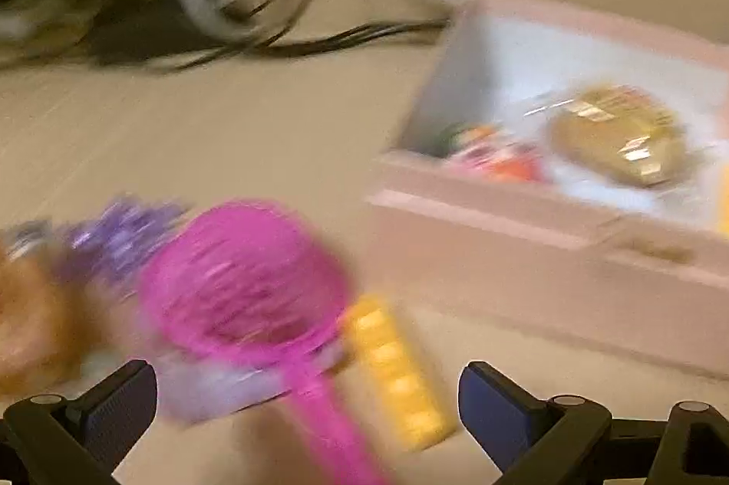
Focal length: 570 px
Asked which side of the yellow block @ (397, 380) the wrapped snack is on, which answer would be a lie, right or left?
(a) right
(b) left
(b)
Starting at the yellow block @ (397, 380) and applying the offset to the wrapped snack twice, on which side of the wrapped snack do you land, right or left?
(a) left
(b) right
(b)
